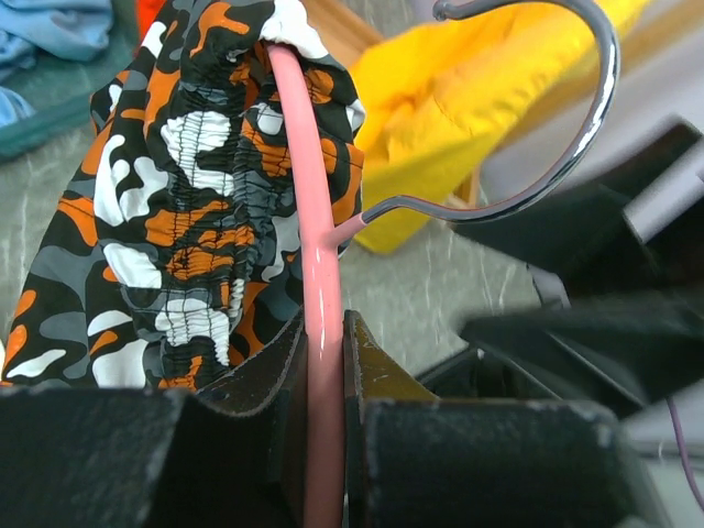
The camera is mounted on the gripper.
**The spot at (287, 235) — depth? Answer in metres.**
0.176 m

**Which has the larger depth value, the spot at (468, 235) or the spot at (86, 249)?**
The spot at (468, 235)

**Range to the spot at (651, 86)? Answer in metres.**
0.642 m

